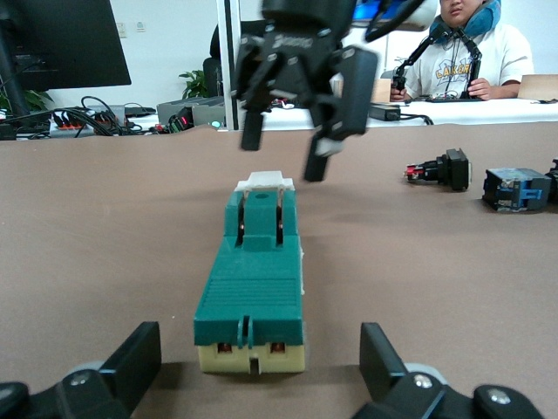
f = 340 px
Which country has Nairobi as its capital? Nairobi is the capital of Kenya.
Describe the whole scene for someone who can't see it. A brown tabletop holds a green and cream device, with a black robotic gripper hanging above it and dark gripper fingers showing at the bottom edge. Some black and blue components lie on the right side of the table. In the background, a person in a white T-shirt sits at a white table, and there are cables and a dark screen on the left.
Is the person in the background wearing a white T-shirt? Yes, it's white.
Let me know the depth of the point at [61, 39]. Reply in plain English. That's 80.0 cm.
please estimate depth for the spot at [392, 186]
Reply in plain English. About 36.6 cm.
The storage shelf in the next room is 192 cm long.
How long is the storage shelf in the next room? 192 cm
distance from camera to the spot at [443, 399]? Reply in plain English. Close to 9.9 cm.
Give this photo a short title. Robot Gripper Workbench
